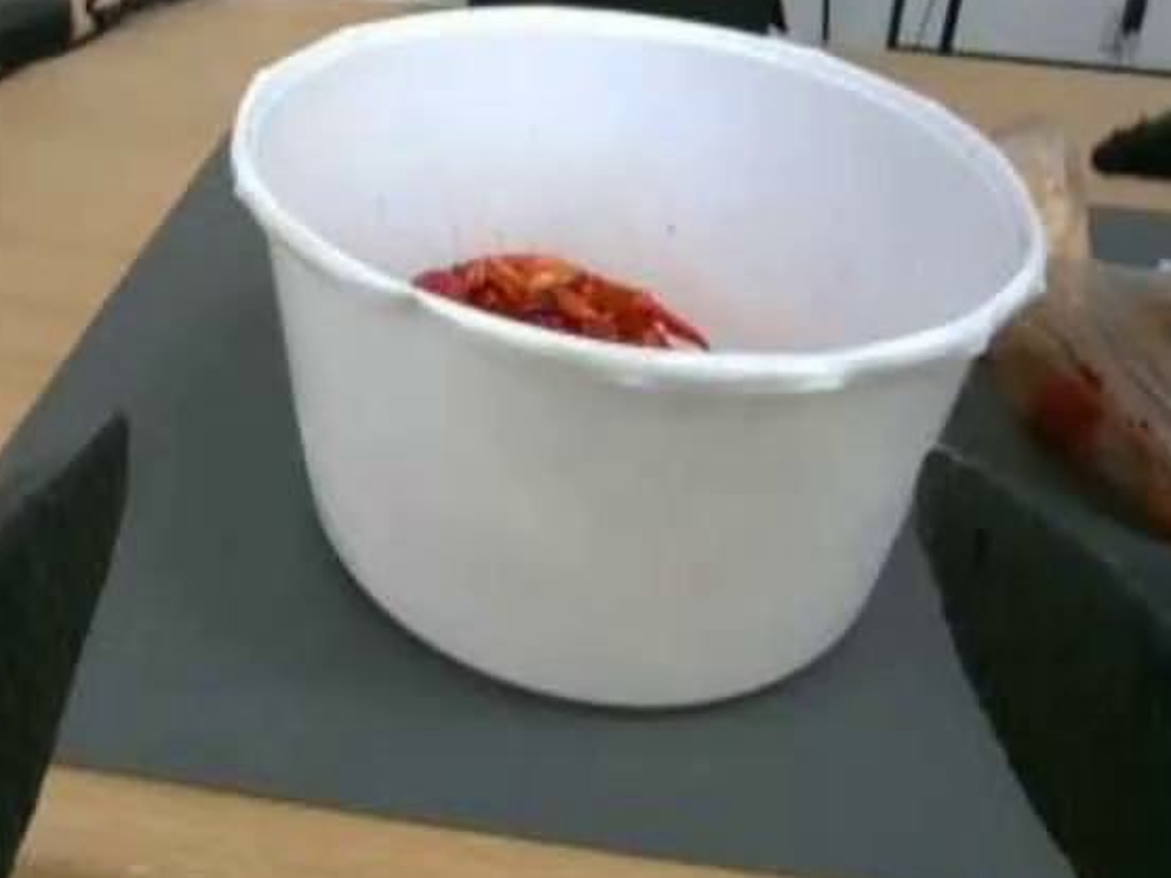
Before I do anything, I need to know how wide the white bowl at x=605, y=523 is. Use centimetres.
16.8 cm
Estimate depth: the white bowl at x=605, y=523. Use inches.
9.4 in
